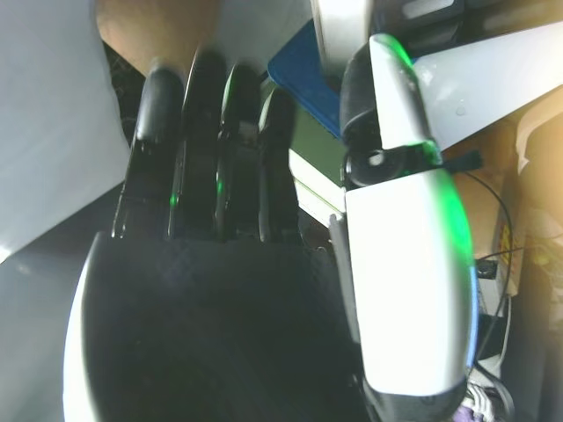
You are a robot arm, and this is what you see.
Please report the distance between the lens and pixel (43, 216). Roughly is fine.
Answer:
It's about 44 cm away.
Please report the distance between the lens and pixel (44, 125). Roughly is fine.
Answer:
It's about 33 cm away.
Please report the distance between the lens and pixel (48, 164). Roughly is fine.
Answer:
It's about 38 cm away.
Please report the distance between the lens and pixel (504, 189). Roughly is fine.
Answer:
It's about 76 cm away.
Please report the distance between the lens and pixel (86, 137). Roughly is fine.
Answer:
It's about 42 cm away.
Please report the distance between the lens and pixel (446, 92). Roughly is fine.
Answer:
It's about 41 cm away.
